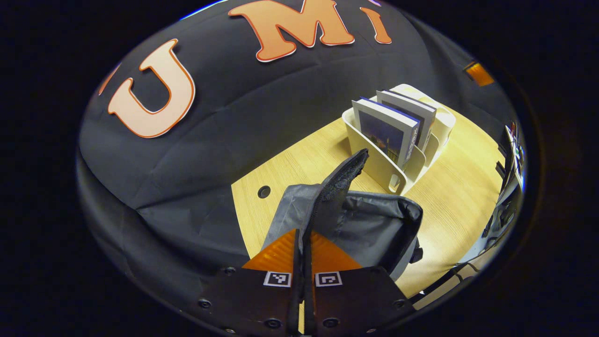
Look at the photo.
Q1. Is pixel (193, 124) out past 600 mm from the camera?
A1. no

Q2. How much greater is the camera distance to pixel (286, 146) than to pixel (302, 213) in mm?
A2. ~212 mm

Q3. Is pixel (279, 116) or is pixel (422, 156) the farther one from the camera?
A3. pixel (279, 116)

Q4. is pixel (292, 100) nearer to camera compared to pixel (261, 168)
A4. yes

